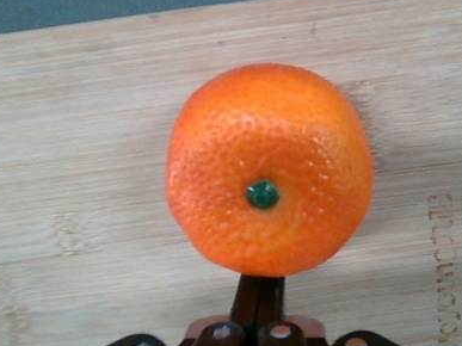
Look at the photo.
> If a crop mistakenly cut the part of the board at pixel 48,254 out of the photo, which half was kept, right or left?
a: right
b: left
a
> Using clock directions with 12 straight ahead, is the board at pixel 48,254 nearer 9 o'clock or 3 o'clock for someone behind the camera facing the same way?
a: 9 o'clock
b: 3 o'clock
a
